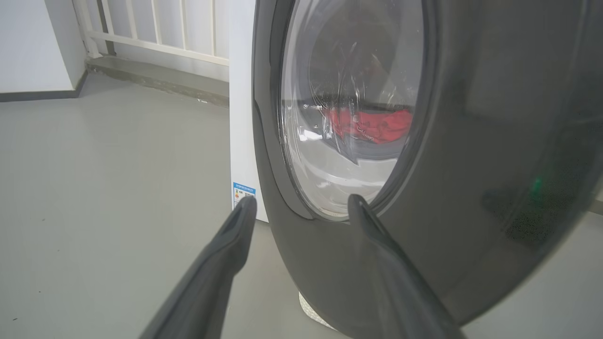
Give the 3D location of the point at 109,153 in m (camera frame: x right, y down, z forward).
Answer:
(-0.767, -0.116, 0.886)

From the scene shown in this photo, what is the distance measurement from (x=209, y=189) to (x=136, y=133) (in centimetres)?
54.5

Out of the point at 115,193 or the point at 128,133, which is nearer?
the point at 115,193

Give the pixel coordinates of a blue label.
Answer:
[244,193]

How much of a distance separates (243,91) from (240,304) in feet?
1.562

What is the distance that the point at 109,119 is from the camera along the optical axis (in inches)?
43.09

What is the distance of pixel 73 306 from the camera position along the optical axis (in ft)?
1.502

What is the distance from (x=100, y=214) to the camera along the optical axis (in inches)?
25.77

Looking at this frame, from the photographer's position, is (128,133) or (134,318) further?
(128,133)

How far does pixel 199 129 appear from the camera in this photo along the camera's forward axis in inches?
45.51

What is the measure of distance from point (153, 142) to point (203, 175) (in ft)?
1.131

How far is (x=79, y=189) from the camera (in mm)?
720

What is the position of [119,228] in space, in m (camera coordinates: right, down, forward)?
(-0.515, 0.130, 0.631)

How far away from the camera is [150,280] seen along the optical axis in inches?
21.05

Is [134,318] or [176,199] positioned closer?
[134,318]

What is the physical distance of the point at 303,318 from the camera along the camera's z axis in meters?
0.528

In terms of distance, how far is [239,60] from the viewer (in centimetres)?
43.6

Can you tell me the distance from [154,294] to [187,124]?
2.958 ft
